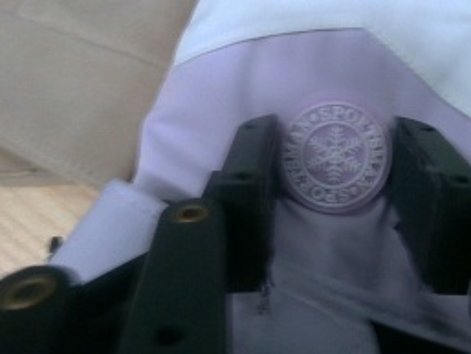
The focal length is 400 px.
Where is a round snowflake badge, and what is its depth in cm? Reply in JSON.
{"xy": [334, 154], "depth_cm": 9.8}
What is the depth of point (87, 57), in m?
0.135
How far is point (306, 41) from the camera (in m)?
0.101
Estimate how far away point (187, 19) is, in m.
0.139
